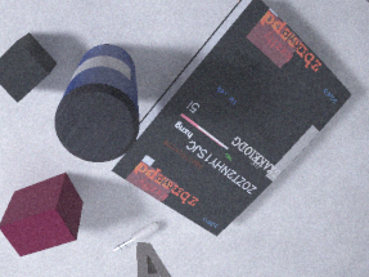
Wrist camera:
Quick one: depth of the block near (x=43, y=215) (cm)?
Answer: 32.1 cm
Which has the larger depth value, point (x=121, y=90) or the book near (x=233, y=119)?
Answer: The book near (x=233, y=119)
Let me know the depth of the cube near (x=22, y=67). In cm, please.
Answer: 28.7 cm
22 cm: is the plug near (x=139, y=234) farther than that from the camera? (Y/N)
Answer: Y
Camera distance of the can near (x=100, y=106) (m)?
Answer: 0.215 m
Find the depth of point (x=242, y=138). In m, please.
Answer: 0.355 m
